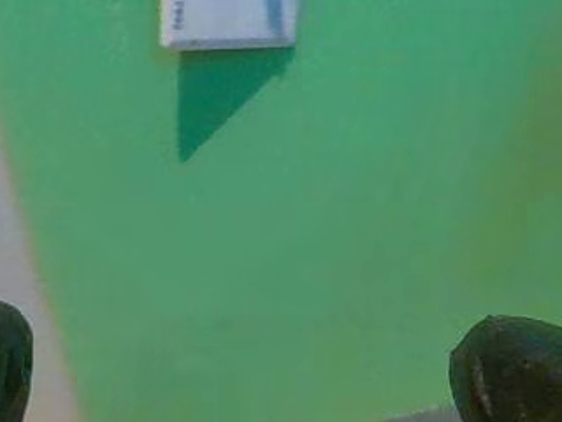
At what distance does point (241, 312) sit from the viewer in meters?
0.297

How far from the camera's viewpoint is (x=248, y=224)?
11.08 inches

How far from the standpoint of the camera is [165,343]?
29.2 centimetres

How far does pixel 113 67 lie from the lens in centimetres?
24.2

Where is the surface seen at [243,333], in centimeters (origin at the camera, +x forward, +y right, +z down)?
(30.1, -1.6, 5.2)

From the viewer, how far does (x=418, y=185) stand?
299 millimetres

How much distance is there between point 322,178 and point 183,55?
73 millimetres

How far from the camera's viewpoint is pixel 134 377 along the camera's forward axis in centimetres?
29.4

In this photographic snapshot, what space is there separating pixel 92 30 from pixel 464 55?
5.39 inches

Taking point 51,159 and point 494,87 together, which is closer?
point 51,159

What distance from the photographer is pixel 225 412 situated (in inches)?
12.44

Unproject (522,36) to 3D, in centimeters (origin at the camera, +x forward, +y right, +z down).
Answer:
(28.8, 8.8, -6.4)

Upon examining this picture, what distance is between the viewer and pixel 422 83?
28.2 cm

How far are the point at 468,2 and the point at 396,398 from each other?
176 millimetres

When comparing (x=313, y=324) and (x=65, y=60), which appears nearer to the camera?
(x=65, y=60)

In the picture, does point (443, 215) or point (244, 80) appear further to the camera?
point (443, 215)

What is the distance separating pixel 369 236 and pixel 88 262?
114mm

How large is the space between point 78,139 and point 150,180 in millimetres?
30

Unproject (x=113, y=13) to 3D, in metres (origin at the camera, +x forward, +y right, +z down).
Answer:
(0.236, -0.055, -0.064)

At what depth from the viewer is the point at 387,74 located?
276 mm

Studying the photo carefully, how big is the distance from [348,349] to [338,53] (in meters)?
0.130
